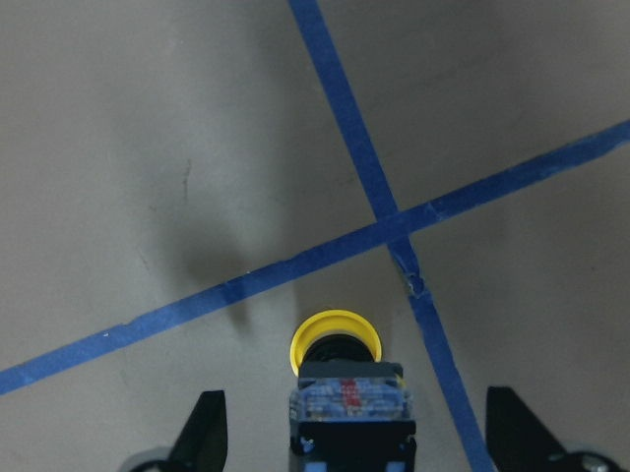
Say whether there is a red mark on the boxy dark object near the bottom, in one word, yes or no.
Yes
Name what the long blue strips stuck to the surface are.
Blue tape
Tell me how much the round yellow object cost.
I can't tell from the photo how much the round yellow object cost.
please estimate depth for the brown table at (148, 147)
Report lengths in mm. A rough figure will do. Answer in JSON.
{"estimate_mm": 181}
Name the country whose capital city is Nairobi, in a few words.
Kenya
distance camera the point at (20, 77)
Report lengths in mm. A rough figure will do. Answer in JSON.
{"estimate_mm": 174}
